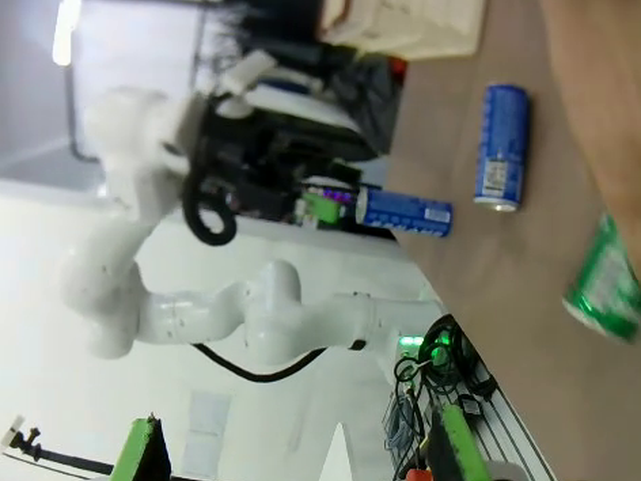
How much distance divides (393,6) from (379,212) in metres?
0.286

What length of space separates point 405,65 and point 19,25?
1.658 m

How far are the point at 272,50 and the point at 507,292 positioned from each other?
1341mm

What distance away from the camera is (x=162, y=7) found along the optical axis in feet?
6.112

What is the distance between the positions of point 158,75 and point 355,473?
167.3cm

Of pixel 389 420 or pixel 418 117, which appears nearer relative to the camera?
pixel 418 117

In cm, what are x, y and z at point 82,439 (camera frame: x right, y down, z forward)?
(-96.7, 81.0, 177.9)

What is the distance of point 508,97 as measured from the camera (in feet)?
1.632

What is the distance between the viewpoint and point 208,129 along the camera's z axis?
529 millimetres

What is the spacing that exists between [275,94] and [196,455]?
4.506 ft

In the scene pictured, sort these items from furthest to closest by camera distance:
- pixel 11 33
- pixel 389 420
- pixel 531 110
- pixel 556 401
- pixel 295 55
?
pixel 11 33 → pixel 295 55 → pixel 389 420 → pixel 531 110 → pixel 556 401

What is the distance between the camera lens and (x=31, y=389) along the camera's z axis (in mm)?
1721

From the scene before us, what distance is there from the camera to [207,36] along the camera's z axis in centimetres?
164.5

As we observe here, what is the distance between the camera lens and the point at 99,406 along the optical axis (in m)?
1.740

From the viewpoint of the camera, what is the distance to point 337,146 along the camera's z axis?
156.4cm

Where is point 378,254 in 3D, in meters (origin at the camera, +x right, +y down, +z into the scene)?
(0.197, 0.048, 1.705)

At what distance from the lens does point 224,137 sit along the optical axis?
0.533m

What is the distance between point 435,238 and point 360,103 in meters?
0.897

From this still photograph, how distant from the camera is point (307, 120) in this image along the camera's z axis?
61.96 inches

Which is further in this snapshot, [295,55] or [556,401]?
[295,55]

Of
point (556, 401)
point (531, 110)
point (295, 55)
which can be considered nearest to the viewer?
point (556, 401)

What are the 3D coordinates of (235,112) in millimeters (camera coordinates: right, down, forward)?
(-91, -141, 531)

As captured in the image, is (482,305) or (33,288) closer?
(482,305)
